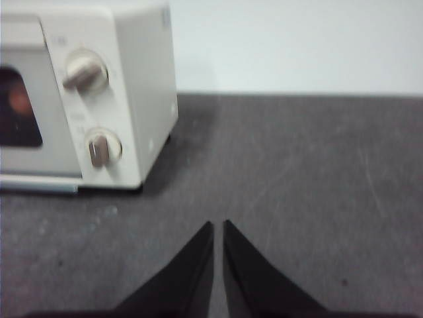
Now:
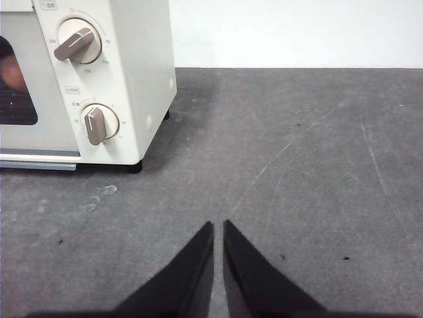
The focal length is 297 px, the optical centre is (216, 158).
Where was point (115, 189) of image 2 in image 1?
[115, 210]
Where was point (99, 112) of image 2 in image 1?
[103, 137]
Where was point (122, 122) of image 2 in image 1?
[125, 147]
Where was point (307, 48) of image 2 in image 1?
[304, 75]
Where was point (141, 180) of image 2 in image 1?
[142, 201]
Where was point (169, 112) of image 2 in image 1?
[170, 136]
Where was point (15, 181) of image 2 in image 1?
[16, 203]
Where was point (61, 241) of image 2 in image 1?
[61, 263]
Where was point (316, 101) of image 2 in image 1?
[313, 125]
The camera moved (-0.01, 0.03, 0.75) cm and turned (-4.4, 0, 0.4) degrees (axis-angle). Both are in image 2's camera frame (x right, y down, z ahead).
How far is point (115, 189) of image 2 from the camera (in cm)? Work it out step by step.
Match in image 1: (115, 210)
Lens distortion: small
With the camera's turn undone = (115, 210) rotated by (4.4, 0, -0.4) degrees = (116, 187)
Parallax in y = 187 - 189 = -2 px, too small to triangulate
Depth by eye ≈ 32.6 cm
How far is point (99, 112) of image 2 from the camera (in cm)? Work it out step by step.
Match in image 1: (103, 137)
Lens distortion: small
With the camera's turn undone = (103, 137) rotated by (4.4, 0, -0.4) degrees = (102, 115)
Parallax in x = 102 - 99 = 3 px, too small to triangulate
Depth by eye ≈ 28.0 cm
